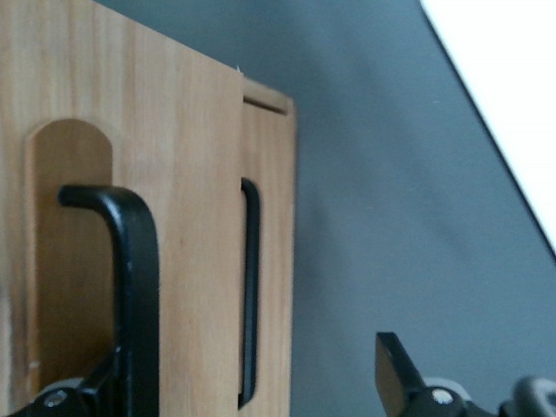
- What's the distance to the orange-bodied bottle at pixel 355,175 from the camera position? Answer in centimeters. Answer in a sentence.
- No orange-bodied bottle in view, so I can't say.
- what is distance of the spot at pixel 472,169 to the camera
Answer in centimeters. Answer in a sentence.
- The camera sees the spot at pixel 472,169 at a depth of 31.6 centimeters.
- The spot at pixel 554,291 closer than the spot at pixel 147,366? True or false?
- false
